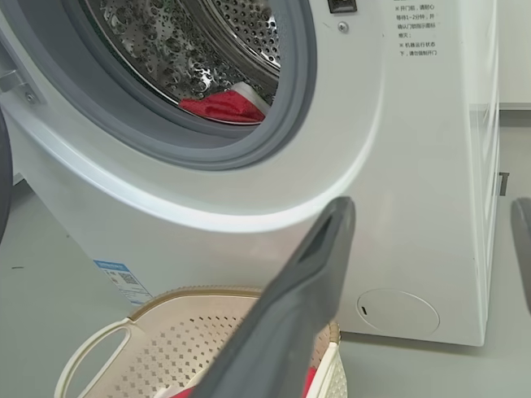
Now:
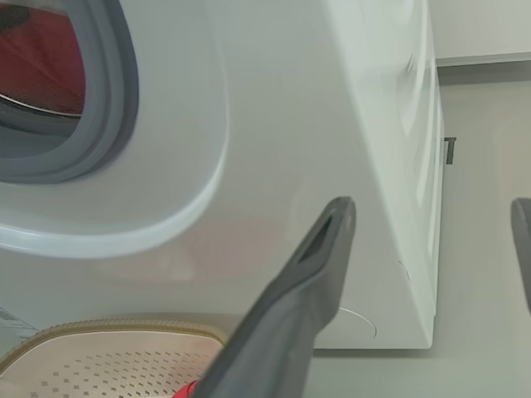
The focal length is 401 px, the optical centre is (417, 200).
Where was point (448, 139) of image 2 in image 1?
[502, 174]
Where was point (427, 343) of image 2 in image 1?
[480, 341]
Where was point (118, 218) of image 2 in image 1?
[257, 204]
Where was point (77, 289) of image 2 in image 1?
[204, 259]
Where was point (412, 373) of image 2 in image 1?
[464, 368]
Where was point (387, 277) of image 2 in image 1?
[460, 274]
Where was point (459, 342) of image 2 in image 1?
[507, 346]
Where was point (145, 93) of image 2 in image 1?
[313, 111]
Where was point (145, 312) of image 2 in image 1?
[253, 285]
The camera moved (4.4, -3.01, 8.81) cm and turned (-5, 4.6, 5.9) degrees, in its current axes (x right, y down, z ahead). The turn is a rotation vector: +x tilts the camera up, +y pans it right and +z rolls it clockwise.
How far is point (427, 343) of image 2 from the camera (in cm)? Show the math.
In image 1: (480, 341)
Lens distortion: small
Corrected for the turn = (480, 341) rotated by (5, -4.6, -5.9) degrees = (458, 296)
Shift in y = 296 - 343 = -47 px
Pixels from centre = 296 - 200 = 96 px
Depth = (focal length × move down - pixels from centre × move ahead) / shift = (401 × (-3.01) - 96 × 8.81) / (-47) = (-1207.01 - 845.76) / (-47) = -2052.77 / (-47) = 43.7 cm
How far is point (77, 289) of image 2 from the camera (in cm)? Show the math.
In image 1: (204, 259)
Lens distortion: too large to triangulate
Estimated depth ≈ 39.5 cm
